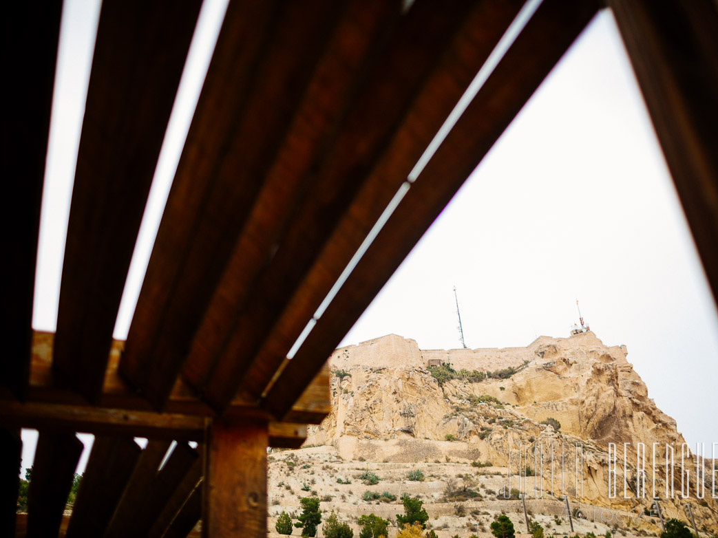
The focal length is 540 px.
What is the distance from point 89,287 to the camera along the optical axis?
237cm

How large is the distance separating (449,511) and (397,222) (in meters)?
35.8

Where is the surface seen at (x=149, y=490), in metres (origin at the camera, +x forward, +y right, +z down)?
(4.03, -1.56, 1.66)

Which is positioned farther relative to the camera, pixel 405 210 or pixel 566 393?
pixel 566 393

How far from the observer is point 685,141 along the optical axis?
87cm

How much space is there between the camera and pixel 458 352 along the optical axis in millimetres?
67281

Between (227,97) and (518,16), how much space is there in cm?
91

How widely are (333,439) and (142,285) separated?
51630 millimetres

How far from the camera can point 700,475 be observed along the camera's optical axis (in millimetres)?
45903

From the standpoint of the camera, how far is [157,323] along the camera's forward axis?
2.73m

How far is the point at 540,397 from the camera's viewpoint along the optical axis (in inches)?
2206

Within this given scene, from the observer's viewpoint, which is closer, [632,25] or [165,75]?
[632,25]

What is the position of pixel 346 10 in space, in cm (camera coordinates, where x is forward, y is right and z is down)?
(142, -3, -68)

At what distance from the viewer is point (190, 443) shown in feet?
12.8

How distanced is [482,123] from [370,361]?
62658 millimetres

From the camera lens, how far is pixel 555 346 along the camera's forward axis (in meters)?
62.5

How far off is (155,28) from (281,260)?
110 centimetres

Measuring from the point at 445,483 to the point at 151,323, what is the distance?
40.5m

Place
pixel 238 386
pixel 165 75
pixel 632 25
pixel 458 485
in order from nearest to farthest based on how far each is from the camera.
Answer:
pixel 632 25, pixel 165 75, pixel 238 386, pixel 458 485

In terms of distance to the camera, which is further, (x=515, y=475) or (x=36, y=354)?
(x=515, y=475)

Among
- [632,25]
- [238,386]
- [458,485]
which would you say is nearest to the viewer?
[632,25]

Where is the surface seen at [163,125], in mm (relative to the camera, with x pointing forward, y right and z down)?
(1570, -569, -418)

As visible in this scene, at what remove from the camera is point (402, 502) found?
116 ft
